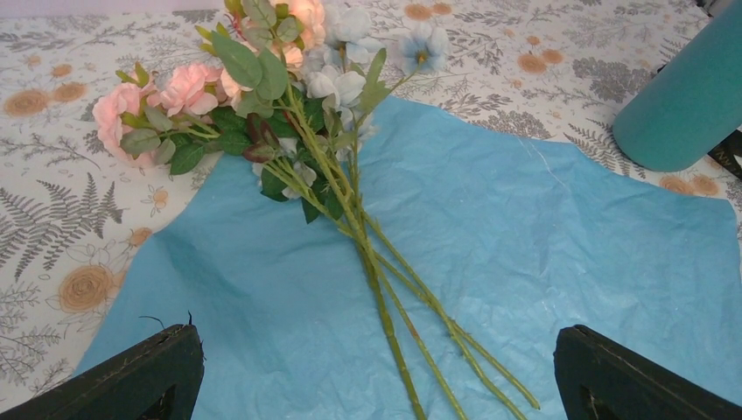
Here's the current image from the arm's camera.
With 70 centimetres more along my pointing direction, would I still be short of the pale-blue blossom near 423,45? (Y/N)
N

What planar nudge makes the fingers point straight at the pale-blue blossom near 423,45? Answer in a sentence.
Centering the claw on the pale-blue blossom near 423,45 means moving it 5.2 centimetres right and 5.8 centimetres up.

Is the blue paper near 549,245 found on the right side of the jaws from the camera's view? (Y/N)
Y

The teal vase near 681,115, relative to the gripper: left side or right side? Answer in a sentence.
Measured against the claw, the teal vase near 681,115 lies right.

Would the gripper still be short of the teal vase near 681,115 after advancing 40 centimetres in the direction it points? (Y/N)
N

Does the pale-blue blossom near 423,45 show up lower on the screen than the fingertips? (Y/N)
N.

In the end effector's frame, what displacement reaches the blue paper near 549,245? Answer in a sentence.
Move the gripper 16.9 centimetres right, 11.8 centimetres down and 25.2 centimetres forward.

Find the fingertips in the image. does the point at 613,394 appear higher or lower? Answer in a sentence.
The point at 613,394 is lower in the image.

